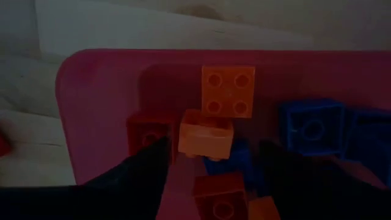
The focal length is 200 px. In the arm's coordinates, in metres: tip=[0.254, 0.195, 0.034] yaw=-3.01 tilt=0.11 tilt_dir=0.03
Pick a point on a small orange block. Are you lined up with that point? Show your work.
Small orange block: at (206, 135)
Going straight down, the gripper lands at: (216, 139)
Error right in the picture ≈ -0.006 m
Error up in the picture ≈ 0.002 m
Picture right, in the arm's axes = (cos(yaw), sin(yaw)) = (cos(-3.01), sin(-3.01)) = (-0.991, -0.131)
Picture up, in the arm's axes = (-sin(yaw), cos(yaw)) = (0.131, -0.991)
Move = error right * picture right + error up * picture up = -0.006 * (-0.991, -0.131) + 0.002 * (0.131, -0.991) = (0.006, -0.001) m
New position = tip + move = (0.254, 0.195) + (0.006, -0.001) = (0.260, 0.194) m
Distance to move = sqrt(0.006^2 + (-0.001)^2) = 0.006 m
Lined up (within 0.02 m)? 0.006 < 0.02, so yes
